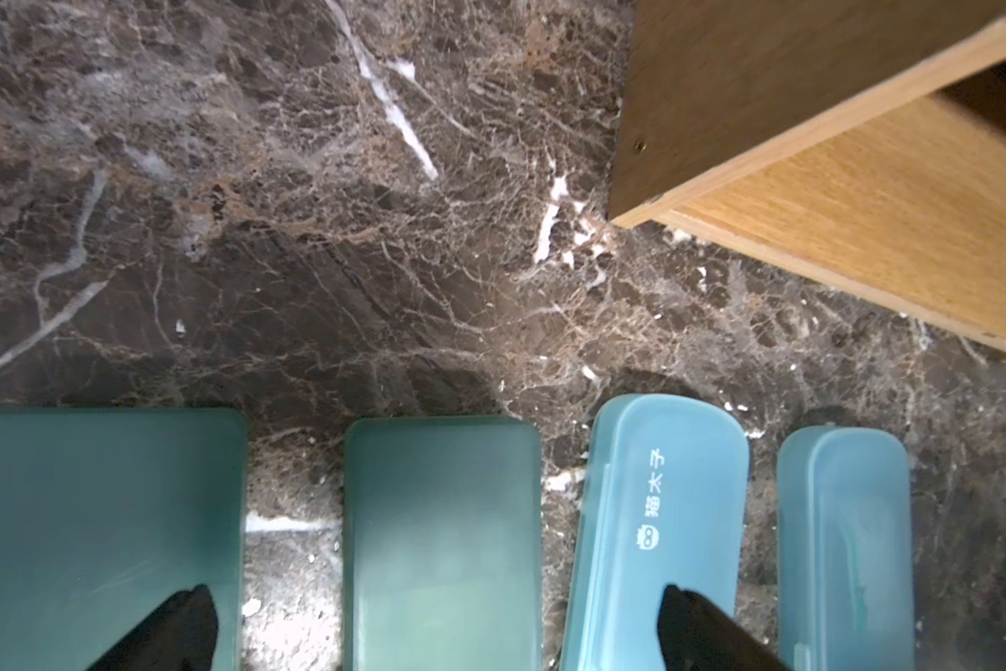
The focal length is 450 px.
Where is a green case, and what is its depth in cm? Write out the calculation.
Location: (440, 659)
Edge pixels: (344, 592), (540, 592)
Span in the image = 540 - 344 = 196 px
True span: about 6.7 cm
Distance from the camera = focal length * true span / span in the image = 450 * 6.7 / 196 = 15.4 cm
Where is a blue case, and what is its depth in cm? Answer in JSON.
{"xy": [845, 560], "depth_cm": 20.9}
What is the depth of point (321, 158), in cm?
16.8
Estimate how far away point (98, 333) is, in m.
0.144
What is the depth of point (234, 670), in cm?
12.8
